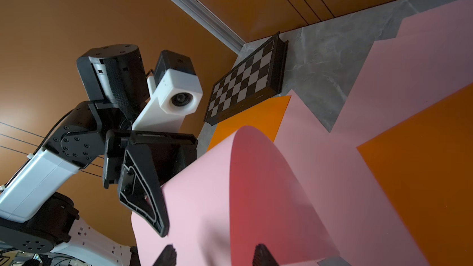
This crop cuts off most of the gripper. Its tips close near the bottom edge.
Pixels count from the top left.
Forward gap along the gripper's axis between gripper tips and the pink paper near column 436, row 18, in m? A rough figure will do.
Approx. 0.23 m.
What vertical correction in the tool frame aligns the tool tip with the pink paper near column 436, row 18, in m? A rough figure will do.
Up 0.12 m.
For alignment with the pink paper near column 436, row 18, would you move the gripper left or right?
Right.
